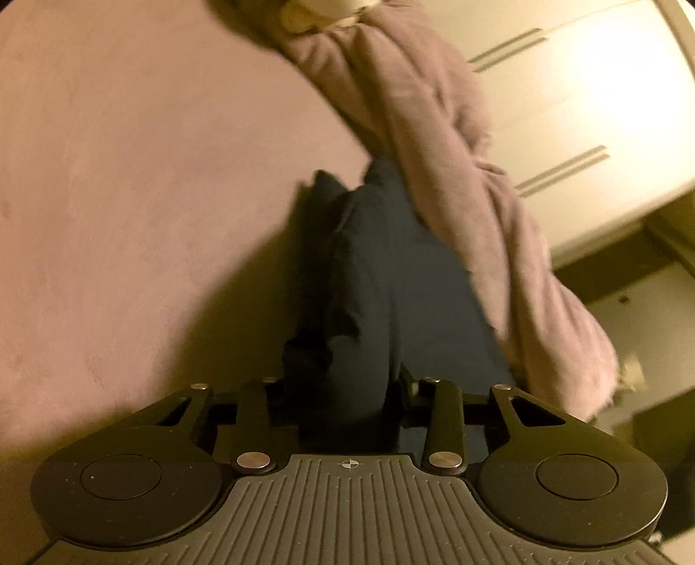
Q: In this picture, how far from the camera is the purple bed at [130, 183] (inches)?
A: Depth: 6.3 inches.
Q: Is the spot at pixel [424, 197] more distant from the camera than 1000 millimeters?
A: No
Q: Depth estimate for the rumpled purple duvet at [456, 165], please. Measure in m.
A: The camera is 0.455 meters from the rumpled purple duvet at [456, 165].
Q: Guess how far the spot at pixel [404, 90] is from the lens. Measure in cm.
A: 41.3 centimeters, roughly.
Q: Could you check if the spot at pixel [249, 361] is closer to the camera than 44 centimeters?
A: Yes
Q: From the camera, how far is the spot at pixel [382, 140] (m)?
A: 0.461 meters from the camera.
